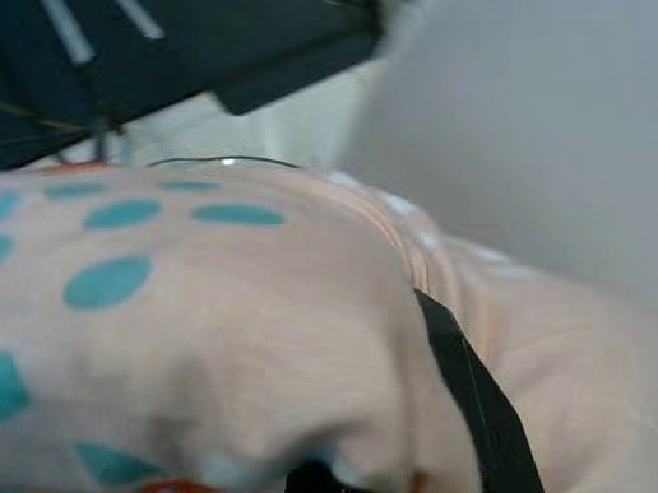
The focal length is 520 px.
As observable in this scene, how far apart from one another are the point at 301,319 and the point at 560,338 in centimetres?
6.8

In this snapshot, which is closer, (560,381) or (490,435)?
(490,435)

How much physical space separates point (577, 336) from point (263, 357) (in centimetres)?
7.3

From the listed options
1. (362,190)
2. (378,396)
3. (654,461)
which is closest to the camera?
(378,396)

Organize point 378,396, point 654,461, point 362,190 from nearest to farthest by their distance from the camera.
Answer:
point 378,396
point 654,461
point 362,190

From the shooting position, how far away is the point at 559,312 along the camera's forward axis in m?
0.112

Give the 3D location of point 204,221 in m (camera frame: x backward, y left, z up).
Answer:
(-0.077, 0.018, 0.004)

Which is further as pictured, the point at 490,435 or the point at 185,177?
the point at 185,177

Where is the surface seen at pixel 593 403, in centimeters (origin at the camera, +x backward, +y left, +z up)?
(-9.4, -4.9, -2.9)

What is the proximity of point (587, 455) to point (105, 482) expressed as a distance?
7.7 centimetres

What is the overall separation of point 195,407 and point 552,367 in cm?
7.2

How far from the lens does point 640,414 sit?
3.59 inches

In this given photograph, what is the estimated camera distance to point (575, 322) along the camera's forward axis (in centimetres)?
10.8

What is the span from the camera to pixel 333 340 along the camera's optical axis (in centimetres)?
6.2

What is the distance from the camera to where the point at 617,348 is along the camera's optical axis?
4.00 inches

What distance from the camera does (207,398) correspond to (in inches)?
2.47

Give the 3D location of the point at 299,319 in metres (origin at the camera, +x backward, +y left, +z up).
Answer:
(-0.062, 0.004, -0.009)

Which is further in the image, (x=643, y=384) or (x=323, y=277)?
(x=643, y=384)

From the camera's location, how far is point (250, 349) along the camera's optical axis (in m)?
0.062

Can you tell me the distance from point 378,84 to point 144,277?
362 mm

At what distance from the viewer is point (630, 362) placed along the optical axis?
9.9 cm

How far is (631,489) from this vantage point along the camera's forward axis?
0.277ft
